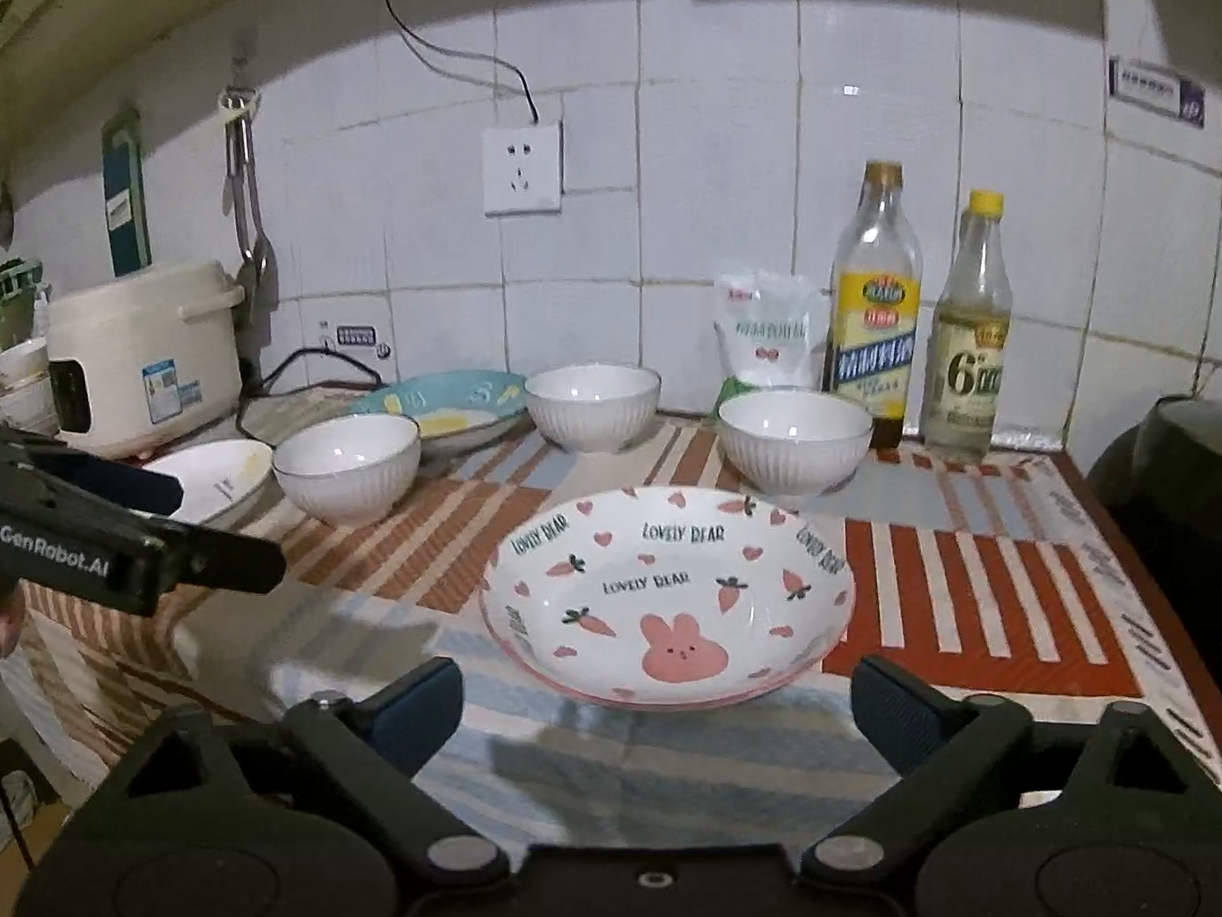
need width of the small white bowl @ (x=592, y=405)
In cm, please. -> About 11 cm
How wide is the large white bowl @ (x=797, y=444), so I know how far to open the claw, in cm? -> About 11 cm
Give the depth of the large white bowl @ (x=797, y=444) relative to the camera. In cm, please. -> About 44 cm
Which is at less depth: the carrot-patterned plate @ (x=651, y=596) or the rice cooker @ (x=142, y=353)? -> The carrot-patterned plate
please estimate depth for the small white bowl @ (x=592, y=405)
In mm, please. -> About 508 mm
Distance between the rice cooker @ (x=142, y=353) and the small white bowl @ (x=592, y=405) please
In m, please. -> About 0.52 m
